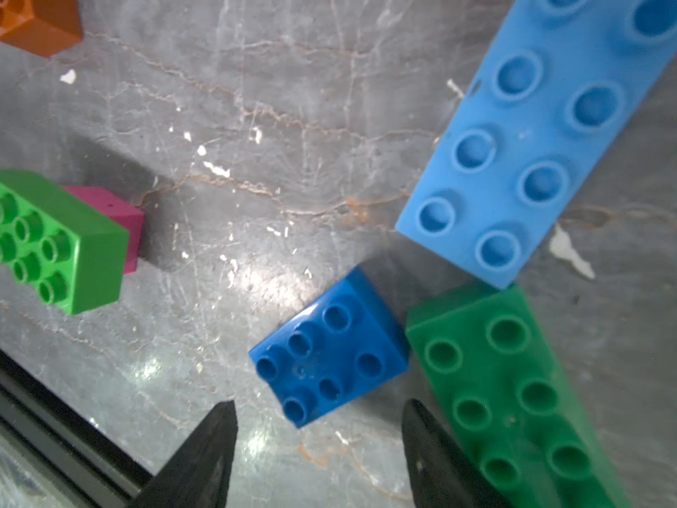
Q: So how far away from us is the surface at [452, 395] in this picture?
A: ~3.2 in
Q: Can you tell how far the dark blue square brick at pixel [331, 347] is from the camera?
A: ~3.7 in
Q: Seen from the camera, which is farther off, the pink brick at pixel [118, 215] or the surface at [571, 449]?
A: The pink brick at pixel [118, 215]
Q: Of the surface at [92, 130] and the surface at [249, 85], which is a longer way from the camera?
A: The surface at [92, 130]
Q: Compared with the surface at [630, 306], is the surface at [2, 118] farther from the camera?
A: Yep
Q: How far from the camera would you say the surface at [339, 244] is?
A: ~4.2 in
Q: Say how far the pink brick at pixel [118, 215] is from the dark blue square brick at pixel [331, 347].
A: ~4.3 in
